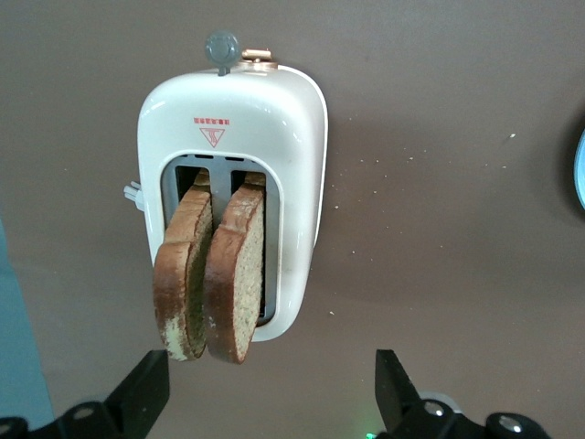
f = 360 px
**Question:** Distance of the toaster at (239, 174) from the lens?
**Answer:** The z-distance from the camera to the toaster at (239, 174) is 26.1 cm.

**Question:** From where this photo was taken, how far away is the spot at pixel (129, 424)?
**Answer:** As far as I can tell, the spot at pixel (129, 424) is 11.5 cm from the camera.

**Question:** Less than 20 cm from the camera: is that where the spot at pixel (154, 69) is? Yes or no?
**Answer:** No

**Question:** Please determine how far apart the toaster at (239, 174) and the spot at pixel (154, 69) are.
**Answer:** The distance separating the toaster at (239, 174) and the spot at pixel (154, 69) is roughly 21.2 cm.

